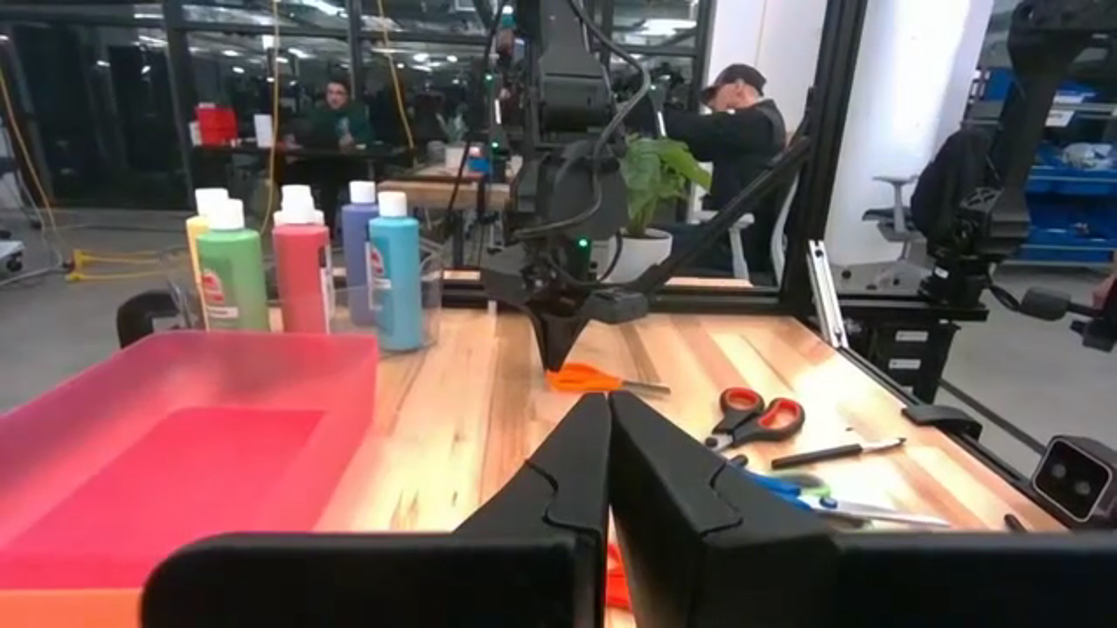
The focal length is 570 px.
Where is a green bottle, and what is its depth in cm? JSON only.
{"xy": [231, 253], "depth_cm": 48.5}
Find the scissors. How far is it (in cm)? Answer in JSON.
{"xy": [754, 421], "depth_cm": 49.7}
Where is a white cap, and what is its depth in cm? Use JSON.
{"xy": [393, 199], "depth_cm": 59.1}
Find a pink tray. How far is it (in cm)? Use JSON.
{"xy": [187, 445], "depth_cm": 43.8}
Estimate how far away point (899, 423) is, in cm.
51.4
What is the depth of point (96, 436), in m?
0.411
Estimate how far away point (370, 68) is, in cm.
393.7
